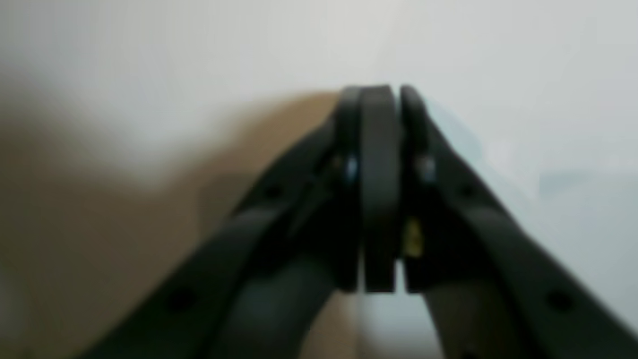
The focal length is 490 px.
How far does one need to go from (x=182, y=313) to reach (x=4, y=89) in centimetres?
13.7

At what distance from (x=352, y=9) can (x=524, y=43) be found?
0.04 m

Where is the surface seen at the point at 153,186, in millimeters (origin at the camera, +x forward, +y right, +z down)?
(157, -50, 2)

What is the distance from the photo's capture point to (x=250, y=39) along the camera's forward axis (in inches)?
5.19

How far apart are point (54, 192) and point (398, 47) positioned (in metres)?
0.12

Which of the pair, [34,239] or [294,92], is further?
[34,239]

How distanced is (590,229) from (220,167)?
0.336 ft

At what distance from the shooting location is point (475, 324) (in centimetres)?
7.5

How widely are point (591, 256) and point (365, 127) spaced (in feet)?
0.23

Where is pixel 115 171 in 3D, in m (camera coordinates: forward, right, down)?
(0.161, -0.063, -0.003)

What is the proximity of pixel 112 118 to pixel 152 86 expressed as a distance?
19 millimetres

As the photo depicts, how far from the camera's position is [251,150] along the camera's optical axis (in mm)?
142

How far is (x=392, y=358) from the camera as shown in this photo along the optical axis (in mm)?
146

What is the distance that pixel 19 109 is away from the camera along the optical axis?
0.543ft

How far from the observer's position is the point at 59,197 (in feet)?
0.56

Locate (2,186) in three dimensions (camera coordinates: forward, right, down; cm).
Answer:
(18.0, -10.7, 0.2)

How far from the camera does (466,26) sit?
11.3 centimetres

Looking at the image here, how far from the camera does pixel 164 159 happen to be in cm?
15.3

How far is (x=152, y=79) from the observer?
0.14m

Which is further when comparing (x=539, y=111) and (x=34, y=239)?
(x=34, y=239)

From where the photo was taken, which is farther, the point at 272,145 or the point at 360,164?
the point at 272,145
